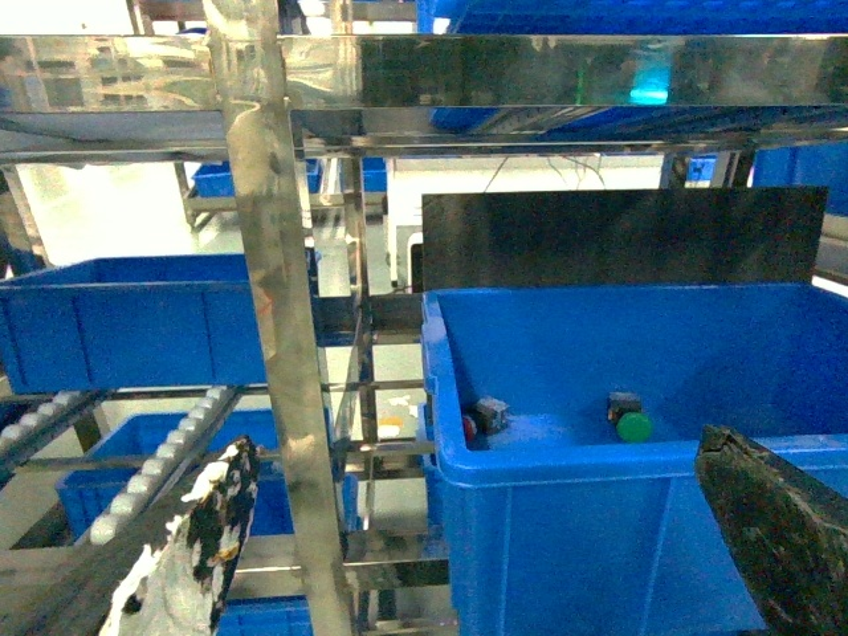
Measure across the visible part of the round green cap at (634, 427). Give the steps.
True span ≈ 3.8 cm
Edges: (616, 427), (652, 427)
Apparent span = 652 - 616 = 36 px
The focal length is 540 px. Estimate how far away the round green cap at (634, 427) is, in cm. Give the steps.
Distance = focal length × true span / apparent span = 540 × 3.8 / 36 = 57.0 cm
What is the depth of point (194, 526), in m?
0.081
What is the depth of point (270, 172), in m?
0.300
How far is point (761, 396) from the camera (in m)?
0.682
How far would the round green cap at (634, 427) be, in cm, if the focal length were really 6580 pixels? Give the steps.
Distance = focal length × true span / apparent span = 6580 × 3.8 / 36 = 694.6 cm
